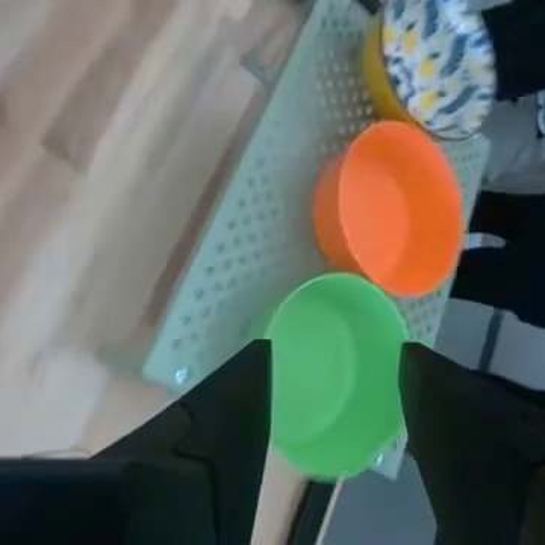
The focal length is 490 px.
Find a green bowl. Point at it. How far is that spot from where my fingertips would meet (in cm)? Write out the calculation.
Where the fingertips would meet: pixel (337, 361), depth ≈ 10.9 cm
Green bowl: pixel (336, 330), depth ≈ 34.4 cm
Forward = object depth - fingertip depth = 34.4 - 10.9 = 23.5 cm
Right of the fingertips ≈ 2.2 cm
Down from the fingertips ≈ 1.8 cm
Distance = √(forward² + right² + down²) = √(23.5² + 2.2² + 1.8²) = 23.7 cm
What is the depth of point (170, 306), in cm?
28.7
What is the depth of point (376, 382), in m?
0.33
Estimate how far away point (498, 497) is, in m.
0.07
